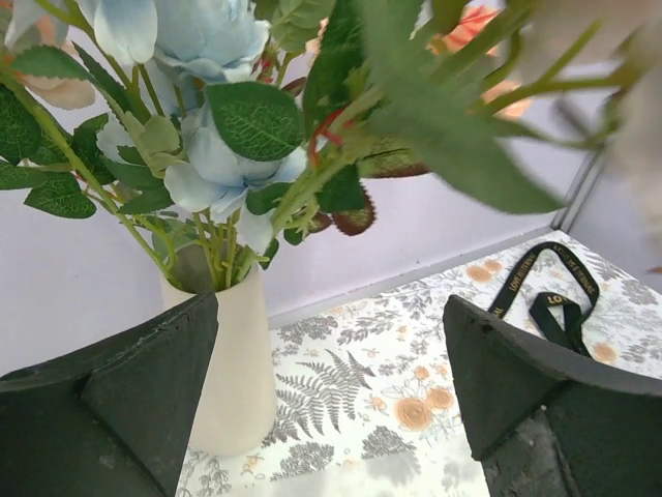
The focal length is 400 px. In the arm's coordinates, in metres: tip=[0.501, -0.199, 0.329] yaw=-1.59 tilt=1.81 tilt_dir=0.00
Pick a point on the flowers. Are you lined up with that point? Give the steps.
Flowers: at (212, 135)
Where the gripper would land if it went straight down: below the image
Error right in the image ~ -0.051 m
Error up in the image ~ 0.051 m
Image right, in the arm's axes = (cos(yaw), sin(yaw)) = (cos(-1.59), sin(-1.59)) = (-0.019, -1.000)
Image up, in the arm's axes = (-sin(yaw), cos(yaw)) = (1.000, -0.019)
Move = error right * image right + error up * image up = -0.051 * (-0.019, -1.000) + 0.051 * (1.000, -0.019) = (0.052, 0.050) m
Goal = tip + move = (0.501, -0.199) + (0.052, 0.050) = (0.553, -0.149) m
Distance to move = sqrt(0.052**2 + 0.050**2) = 0.072 m
Lined up (within 0.02 m)? 0.072 >= 0.02, so no
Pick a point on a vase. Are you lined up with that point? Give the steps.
Vase: at (233, 362)
Where the gripper would land if it went straight down: below the image
Error right in the image ~ -0.068 m
Error up in the image ~ 0.100 m
Image right, in the arm's axes = (cos(yaw), sin(yaw)) = (cos(-1.59), sin(-1.59)) = (-0.019, -1.000)
Image up, in the arm's axes = (-sin(yaw), cos(yaw)) = (1.000, -0.019)
Move = error right * image right + error up * image up = -0.068 * (-0.019, -1.000) + 0.100 * (1.000, -0.019) = (0.101, 0.066) m
Goal = tip + move = (0.501, -0.199) + (0.101, 0.066) = (0.602, -0.133) m
Distance to move = sqrt(0.101**2 + 0.066**2) = 0.121 m
Lined up (within 0.02 m)? 0.121 >= 0.02, so no
